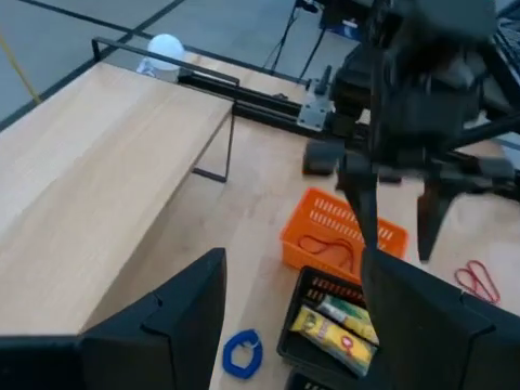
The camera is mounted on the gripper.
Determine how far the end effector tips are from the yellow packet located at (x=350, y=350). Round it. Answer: Roughly 13 inches.
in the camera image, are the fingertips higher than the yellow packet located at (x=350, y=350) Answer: Yes.
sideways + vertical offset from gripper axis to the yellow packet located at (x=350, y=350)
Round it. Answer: Right: 3 inches, down: 9 inches.
